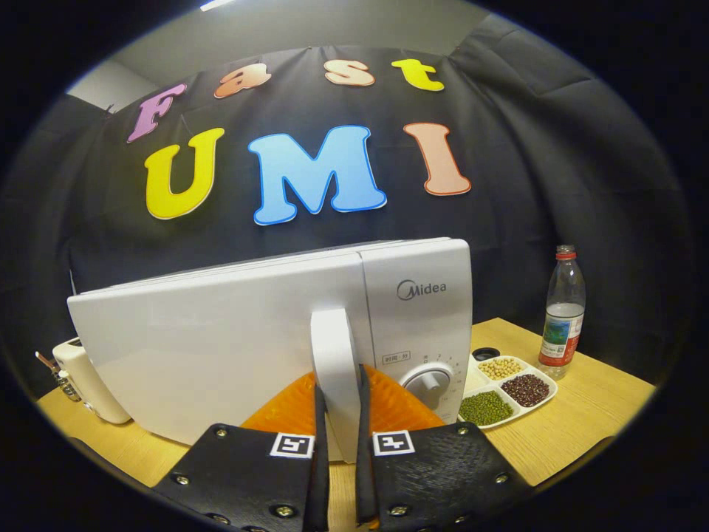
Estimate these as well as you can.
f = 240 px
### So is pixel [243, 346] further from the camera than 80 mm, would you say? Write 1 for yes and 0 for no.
1

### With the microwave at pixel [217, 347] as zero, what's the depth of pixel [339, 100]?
456 mm.

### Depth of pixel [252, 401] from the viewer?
142 mm.

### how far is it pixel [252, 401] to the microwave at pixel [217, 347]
55 mm.

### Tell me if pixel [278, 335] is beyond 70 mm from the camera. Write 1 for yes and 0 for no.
1

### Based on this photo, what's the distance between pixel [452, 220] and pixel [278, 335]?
612 mm.

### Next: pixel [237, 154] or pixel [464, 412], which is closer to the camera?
Pixel [464, 412].

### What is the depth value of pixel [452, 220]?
625 mm.

